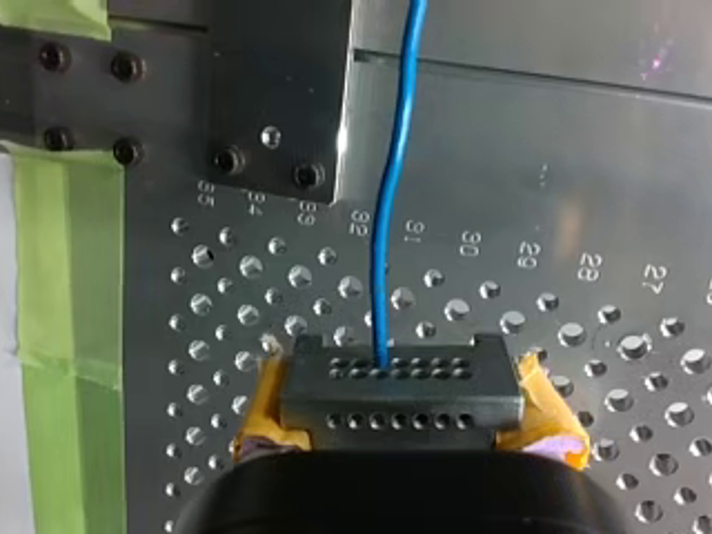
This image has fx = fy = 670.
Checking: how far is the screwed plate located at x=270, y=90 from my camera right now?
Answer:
23.0 cm
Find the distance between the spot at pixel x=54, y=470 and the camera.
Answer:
31.7 cm
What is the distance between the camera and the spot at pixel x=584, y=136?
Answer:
20.8 cm
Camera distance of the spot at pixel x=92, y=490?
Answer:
31.4 cm
